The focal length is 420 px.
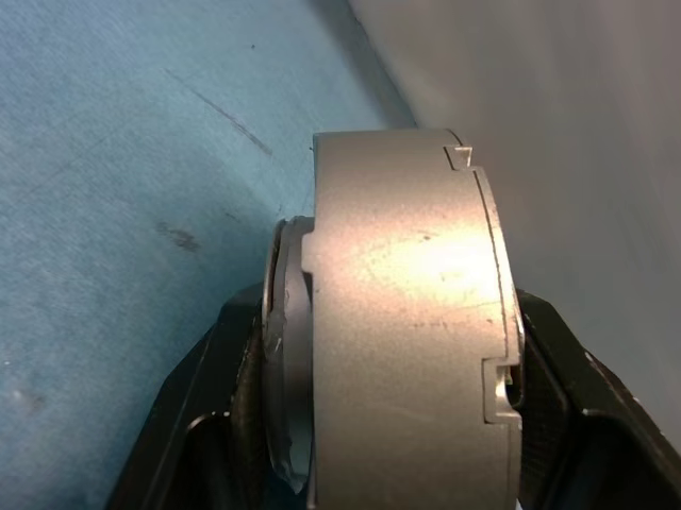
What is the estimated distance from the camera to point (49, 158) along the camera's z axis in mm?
86

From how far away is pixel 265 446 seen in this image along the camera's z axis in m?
0.078

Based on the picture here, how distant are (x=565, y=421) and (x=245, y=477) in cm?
5.0

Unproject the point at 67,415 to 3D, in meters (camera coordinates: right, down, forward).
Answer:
(-0.046, 0.026, 0.069)

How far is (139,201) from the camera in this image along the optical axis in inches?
3.98

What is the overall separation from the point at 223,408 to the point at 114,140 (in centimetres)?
7.6

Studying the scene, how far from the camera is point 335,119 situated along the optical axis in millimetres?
259

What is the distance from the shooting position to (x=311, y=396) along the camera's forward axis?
0.238ft

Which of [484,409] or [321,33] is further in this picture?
[321,33]

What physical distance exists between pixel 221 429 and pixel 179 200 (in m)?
0.070

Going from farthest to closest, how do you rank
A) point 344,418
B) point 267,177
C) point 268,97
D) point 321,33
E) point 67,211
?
point 321,33 > point 268,97 > point 267,177 > point 67,211 > point 344,418

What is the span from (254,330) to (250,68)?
0.480 ft

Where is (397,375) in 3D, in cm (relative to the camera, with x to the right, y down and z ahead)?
(0.8, 1.7, 6.2)

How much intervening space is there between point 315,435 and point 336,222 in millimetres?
34

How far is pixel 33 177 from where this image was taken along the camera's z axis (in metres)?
0.082

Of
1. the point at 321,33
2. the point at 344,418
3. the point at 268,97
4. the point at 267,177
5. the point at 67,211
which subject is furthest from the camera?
the point at 321,33

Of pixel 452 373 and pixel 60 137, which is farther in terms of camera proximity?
pixel 60 137

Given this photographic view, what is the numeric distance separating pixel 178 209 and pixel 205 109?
4.9 cm

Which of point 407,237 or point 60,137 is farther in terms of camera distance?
point 60,137

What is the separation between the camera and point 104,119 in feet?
0.338

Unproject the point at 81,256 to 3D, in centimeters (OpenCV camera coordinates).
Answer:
(-5.2, -0.1, 8.3)

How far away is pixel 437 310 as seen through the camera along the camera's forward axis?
0.065m

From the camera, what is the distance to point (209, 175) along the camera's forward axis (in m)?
0.128
